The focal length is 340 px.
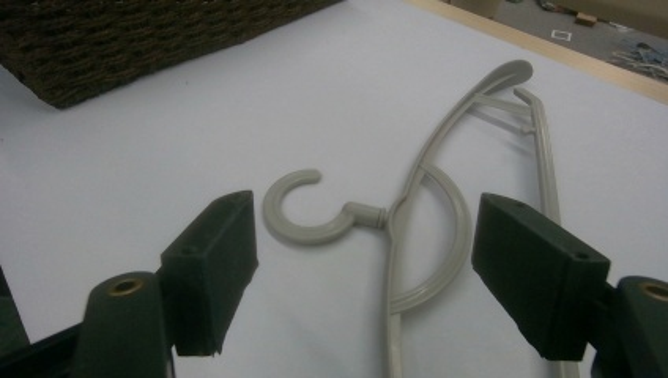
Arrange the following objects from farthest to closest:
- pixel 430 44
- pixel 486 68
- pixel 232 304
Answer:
1. pixel 430 44
2. pixel 486 68
3. pixel 232 304

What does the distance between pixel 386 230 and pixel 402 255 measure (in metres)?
0.018

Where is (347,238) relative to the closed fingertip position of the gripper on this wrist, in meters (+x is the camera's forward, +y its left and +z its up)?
(0.108, 0.000, -0.025)

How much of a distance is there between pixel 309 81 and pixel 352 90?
0.044 metres

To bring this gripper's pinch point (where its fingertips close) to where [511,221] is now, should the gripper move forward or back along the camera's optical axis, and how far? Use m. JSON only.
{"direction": "back", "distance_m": 0.027}

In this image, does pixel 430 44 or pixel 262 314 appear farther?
pixel 430 44

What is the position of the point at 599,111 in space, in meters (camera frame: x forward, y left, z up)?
(0.323, -0.253, 0.074)

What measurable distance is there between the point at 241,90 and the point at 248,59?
5.8cm

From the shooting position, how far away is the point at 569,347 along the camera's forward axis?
0.072 m

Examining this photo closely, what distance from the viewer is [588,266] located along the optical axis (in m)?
0.067

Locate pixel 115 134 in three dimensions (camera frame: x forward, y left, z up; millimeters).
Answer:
(277, 177, 44)

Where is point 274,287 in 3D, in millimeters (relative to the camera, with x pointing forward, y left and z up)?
(197, 34, -57)

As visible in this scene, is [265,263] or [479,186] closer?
[265,263]

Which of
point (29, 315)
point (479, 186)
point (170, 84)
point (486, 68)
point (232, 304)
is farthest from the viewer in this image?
point (486, 68)

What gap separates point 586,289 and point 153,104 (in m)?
0.331

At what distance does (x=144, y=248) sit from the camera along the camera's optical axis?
0.691 ft

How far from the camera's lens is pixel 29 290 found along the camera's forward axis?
0.624 ft

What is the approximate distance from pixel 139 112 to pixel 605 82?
1.512 feet

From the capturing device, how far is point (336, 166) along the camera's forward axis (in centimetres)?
26.3

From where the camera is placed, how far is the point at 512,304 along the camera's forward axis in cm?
8.4

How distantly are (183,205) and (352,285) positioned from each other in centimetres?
12.6

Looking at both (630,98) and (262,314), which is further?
(630,98)

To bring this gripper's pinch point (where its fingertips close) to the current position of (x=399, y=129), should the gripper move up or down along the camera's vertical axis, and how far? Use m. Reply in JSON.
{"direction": "up", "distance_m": 0.057}

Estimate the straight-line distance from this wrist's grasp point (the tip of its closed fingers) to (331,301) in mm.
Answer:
99

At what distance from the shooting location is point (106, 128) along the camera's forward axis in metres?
0.281

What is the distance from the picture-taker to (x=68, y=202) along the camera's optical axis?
0.757 feet

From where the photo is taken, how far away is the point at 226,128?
0.942ft
